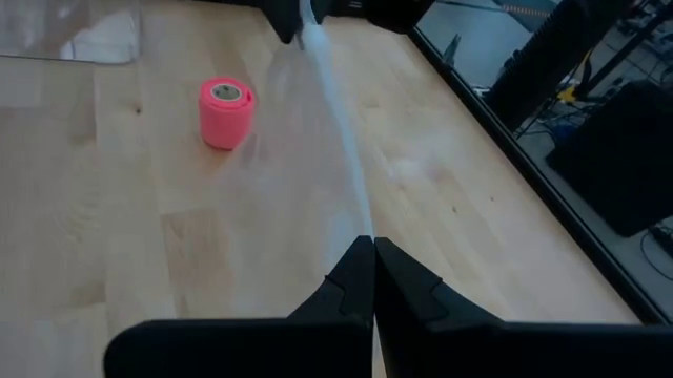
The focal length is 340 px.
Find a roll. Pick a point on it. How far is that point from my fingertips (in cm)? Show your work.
Where the fingertips would meet: at (372, 249), depth ≈ 10.9 cm
Roll: at (227, 98), depth ≈ 33.8 cm
Ahead = object depth - fingertip depth = 33.8 - 10.9 = 22.9 cm
Right of the fingertips ≈ -12.1 cm
Down from the fingertips ≈ -11.1 cm
Total distance = sqrt(ahead^2 + right^2 + down^2) = sqrt(22.9^2 + (-12.1)^2 + (-11.1)^2) = 28.2 cm
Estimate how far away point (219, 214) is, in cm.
31.7
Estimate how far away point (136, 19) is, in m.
0.446
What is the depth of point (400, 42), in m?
0.638
